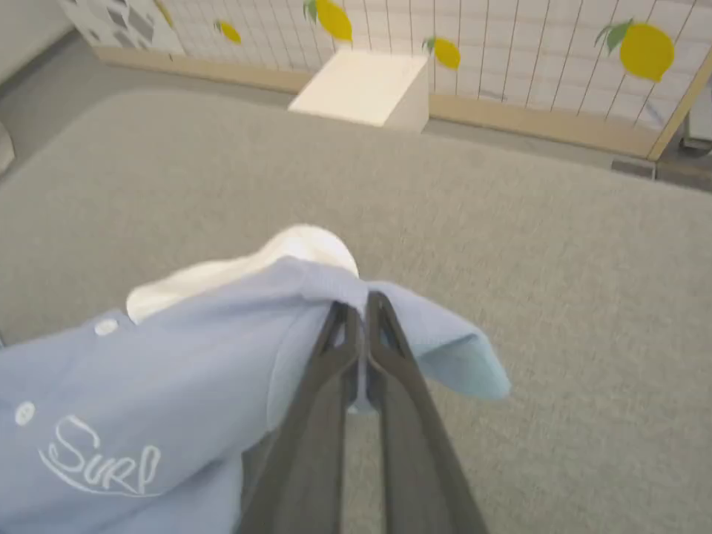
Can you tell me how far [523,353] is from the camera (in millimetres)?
211

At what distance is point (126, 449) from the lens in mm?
150

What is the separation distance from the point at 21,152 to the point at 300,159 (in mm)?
1369

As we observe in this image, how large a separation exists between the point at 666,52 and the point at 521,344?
0.646 meters

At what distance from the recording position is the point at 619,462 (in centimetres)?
17.6

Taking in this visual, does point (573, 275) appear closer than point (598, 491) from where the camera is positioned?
No

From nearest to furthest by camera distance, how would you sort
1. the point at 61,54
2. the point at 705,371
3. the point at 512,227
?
the point at 705,371 → the point at 512,227 → the point at 61,54

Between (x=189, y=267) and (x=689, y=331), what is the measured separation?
1.083 feet

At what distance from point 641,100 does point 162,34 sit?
1226mm

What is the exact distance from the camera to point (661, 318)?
0.211 m

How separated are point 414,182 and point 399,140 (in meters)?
0.060

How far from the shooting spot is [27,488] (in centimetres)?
15.4

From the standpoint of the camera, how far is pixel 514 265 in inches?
9.58

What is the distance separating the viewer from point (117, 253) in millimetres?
308

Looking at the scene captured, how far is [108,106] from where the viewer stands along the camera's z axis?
47.0 centimetres

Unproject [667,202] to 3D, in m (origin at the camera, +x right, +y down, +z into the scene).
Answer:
(0.222, -0.046, 0.258)

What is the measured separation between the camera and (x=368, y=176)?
12.23 inches

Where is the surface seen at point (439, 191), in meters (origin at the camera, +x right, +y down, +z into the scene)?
(0.067, -0.059, 0.291)

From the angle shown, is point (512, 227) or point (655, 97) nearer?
point (512, 227)

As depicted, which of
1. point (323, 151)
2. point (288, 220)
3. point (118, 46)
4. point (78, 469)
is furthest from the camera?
point (118, 46)

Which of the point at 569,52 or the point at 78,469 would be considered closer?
the point at 78,469

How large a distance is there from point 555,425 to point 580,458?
0.018 metres

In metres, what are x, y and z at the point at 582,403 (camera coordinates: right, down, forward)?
(0.120, 0.072, 0.193)
